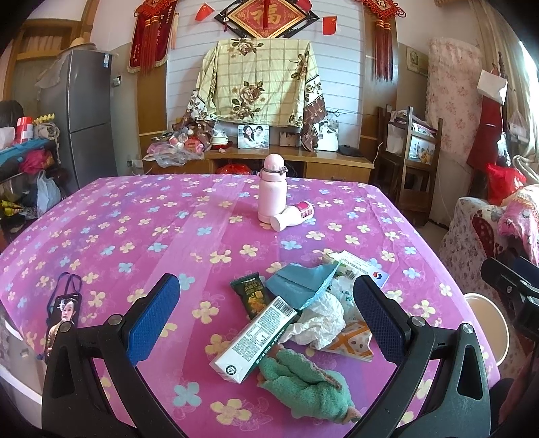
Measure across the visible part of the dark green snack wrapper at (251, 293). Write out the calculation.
True span ≈ 4.1 cm
Endpoints: (241, 300), (264, 286)
Apparent span = √((264 − 241)² + (300 − 286)²) = 27 px
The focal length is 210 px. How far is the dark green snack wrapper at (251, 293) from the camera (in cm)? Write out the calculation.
Depth = focal length × true span ÷ apparent span = 210 × 4.1 ÷ 27 = 31.9 cm
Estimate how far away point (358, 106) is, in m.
1.498
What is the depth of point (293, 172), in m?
1.585
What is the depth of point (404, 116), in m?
1.152
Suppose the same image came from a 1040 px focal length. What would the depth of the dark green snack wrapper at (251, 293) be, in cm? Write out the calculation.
Depth = focal length × true span ÷ apparent span = 1040 × 4.1 ÷ 27 = 157.9 cm
